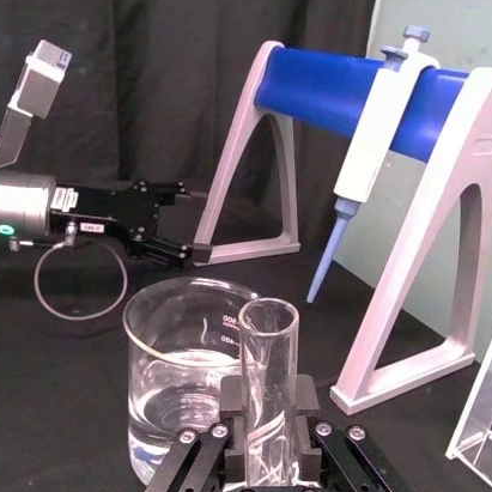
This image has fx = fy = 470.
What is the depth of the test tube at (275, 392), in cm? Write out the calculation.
Real size ≈ 1.5 cm
Opposite edges: (243, 392), (295, 392)
Apparent size = 295 - 243 = 52 px
Distance from the camera = focal length × real size / apparent size = 470 × 1.5 / 52 = 13.6 cm
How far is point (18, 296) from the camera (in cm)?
50.2
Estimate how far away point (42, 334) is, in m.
0.450
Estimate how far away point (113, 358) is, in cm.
43.0
